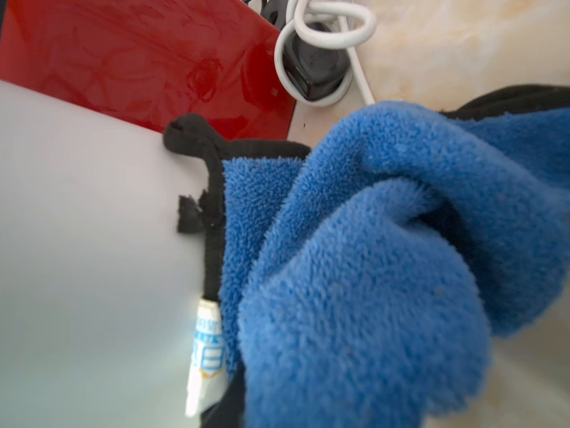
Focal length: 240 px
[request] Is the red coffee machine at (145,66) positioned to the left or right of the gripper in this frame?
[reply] Left.
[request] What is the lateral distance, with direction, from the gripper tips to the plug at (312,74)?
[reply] 0.6 cm right.
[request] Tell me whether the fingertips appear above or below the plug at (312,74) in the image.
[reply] Below.
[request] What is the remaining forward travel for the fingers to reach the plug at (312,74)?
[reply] 13.5 cm.
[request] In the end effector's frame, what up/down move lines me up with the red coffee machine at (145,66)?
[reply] 9.4 cm up.
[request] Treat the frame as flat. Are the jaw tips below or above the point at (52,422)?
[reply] Above.
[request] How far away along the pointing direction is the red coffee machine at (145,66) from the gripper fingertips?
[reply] 11.9 cm.
